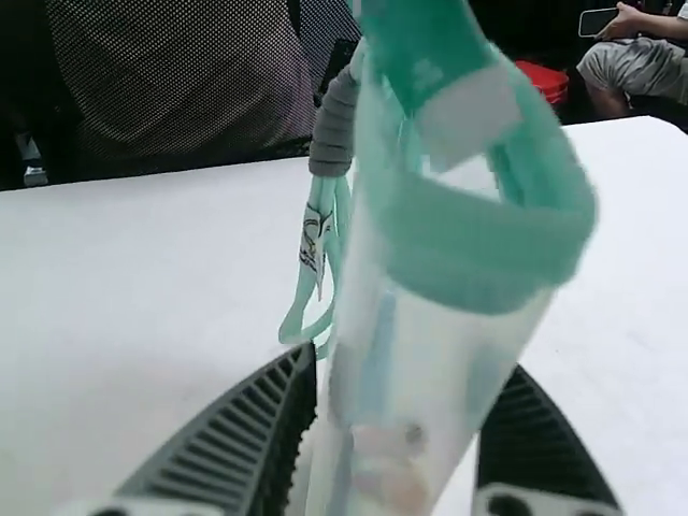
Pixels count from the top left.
The z-distance from the camera to the spot at pixel (x=112, y=275) is eleven inches.
Looking at the spot at pixel (x=89, y=425) and the spot at pixel (x=226, y=444), the one further back is the spot at pixel (x=89, y=425).
Measured from the camera, the farther of the spot at pixel (x=119, y=352) and the spot at pixel (x=659, y=143) is the spot at pixel (x=659, y=143).
Seen from the camera, the spot at pixel (x=267, y=448) lies at a depth of three inches.
The spot at pixel (x=617, y=376) is at a depth of eleven inches.
